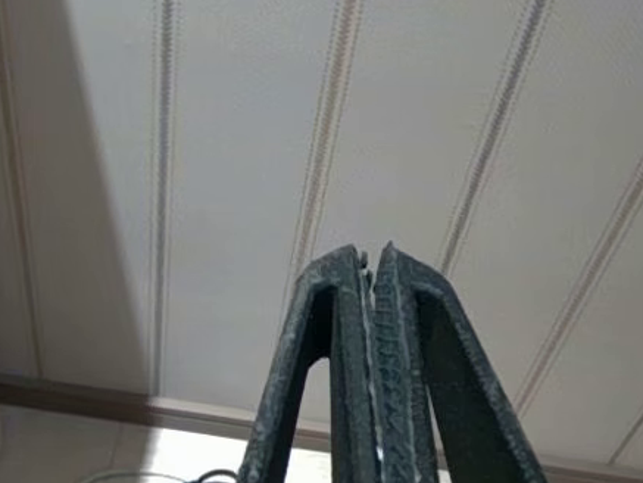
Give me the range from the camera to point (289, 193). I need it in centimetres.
77.2 centimetres
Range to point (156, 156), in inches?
30.0 inches
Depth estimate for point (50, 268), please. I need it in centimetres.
87.8 centimetres
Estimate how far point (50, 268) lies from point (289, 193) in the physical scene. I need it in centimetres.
26.0 centimetres
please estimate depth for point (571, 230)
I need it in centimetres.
75.1 centimetres
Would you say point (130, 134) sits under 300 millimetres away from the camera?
no
